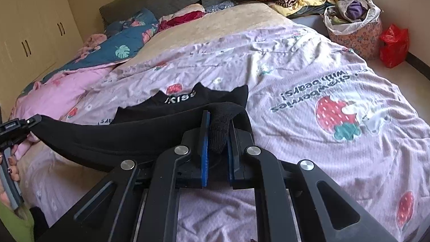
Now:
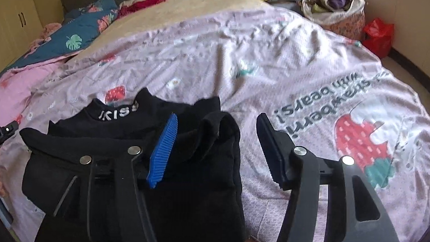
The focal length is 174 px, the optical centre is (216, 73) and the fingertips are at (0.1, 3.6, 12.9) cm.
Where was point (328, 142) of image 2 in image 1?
[311, 110]
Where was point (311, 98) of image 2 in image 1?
[305, 86]
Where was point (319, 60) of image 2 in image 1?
[315, 63]
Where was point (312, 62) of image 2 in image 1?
[310, 65]
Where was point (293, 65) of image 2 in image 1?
[297, 68]
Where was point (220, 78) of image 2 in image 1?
[249, 76]
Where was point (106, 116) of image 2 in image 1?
[171, 100]
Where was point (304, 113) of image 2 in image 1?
[299, 95]
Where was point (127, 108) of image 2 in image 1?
[187, 95]
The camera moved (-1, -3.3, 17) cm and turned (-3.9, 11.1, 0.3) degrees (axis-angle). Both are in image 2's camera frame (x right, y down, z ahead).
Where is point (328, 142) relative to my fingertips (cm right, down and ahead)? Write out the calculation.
Same point in image 1: (311, 110)
Lens distortion: too large to triangulate
Estimated depth ~ 16.5 cm
Right of the camera ~ 13.5 cm
Down from the camera ~ 8.2 cm
From the fingertips = (right, down, depth) - fingertips = (13.5, 8.2, 16.5) - (0.1, 3.6, 12.9) = (13.4, 4.6, 3.6) cm
Between the fingers? no
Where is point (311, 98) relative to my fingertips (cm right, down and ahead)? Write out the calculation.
Same point in image 1: (305, 86)
Lens distortion: large, but it mostly cancels out here
Corrected for the turn = (305, 86) rotated by (3.9, -11.1, -0.3) degrees = (266, 73)
Disparity in x = 266 - 311 = -45 px
Pixels from centre = 266 - 216 = 50 px
Depth = (focal length * move right - pixels from centre * move ahead) / disparity = (174 * (-1) - 50 * 17) / (-45) = (-174 - 850) / (-45) = -1024 / (-45) = 22.8 cm
Right of the camera ~ 14.1 cm
Down from the camera ~ 3.7 cm
From the fingertips = (right, down, depth) - fingertips = (14.1, 3.7, 22.8) - (0.1, 3.6, 12.9) = (14.0, 0.1, 9.9) cm
Between the fingers? no
